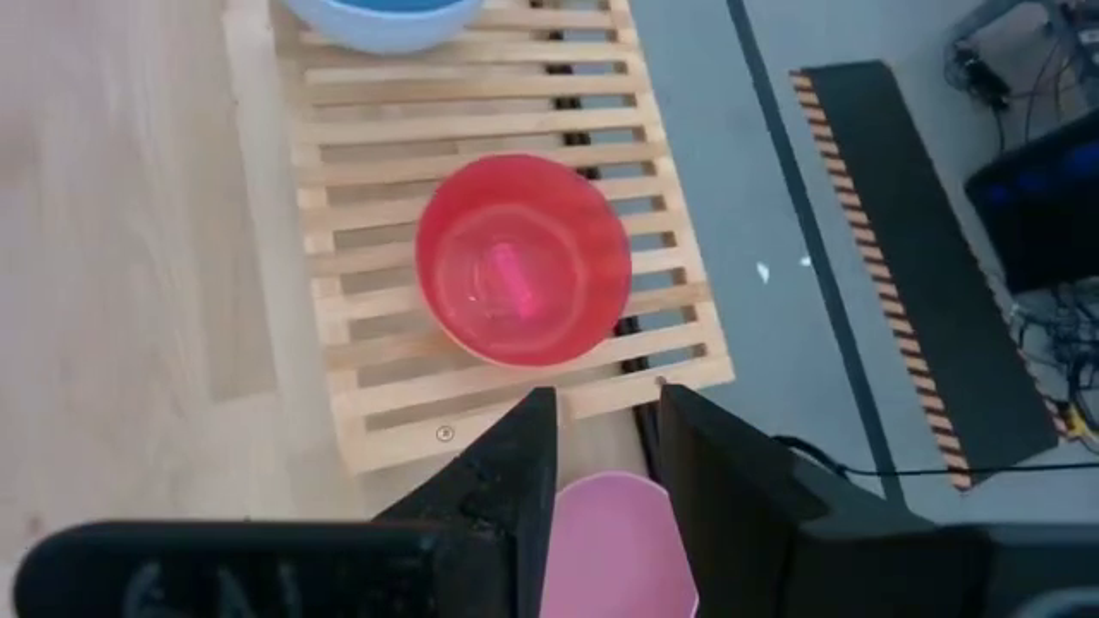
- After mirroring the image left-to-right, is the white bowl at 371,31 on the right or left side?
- Right.
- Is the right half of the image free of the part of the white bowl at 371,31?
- Yes.
